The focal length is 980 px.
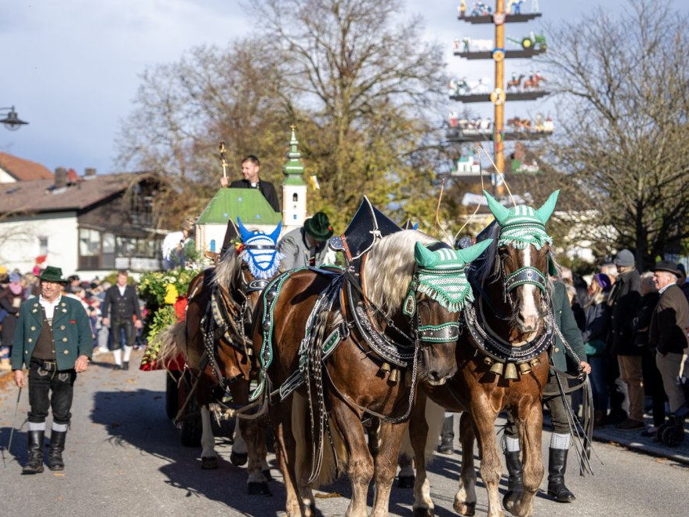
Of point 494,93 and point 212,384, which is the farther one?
point 494,93

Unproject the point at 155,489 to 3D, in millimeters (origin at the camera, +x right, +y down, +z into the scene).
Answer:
(-1592, 1945, 8323)

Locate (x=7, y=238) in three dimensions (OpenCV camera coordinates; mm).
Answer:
(-19117, -1157, 56339)

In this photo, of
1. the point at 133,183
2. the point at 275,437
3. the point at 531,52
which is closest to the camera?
the point at 275,437

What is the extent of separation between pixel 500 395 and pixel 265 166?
2684 centimetres

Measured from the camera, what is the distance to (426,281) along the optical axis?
556cm

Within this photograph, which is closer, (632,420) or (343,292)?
(343,292)

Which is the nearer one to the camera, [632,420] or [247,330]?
[247,330]

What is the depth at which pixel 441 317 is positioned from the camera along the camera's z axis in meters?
5.49

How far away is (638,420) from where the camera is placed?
456 inches

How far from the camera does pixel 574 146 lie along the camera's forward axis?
23.4 meters

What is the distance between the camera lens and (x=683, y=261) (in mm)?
26435

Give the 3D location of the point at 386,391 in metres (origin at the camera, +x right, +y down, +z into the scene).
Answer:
(0.25, 0.81, 5.96)

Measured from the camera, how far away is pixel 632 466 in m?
9.34

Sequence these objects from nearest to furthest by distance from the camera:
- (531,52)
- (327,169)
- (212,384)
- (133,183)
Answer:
(212,384) → (327,169) → (531,52) → (133,183)

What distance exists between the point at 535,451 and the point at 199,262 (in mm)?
6890

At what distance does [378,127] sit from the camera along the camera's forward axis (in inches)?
1365

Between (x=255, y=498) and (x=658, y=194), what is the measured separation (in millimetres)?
16688

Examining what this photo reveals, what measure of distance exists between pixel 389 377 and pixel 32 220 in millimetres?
59376

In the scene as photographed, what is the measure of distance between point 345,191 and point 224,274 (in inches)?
943

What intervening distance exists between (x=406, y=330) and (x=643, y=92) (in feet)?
63.4

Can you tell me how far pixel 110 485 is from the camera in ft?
28.1

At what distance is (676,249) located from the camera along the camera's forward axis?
23452mm
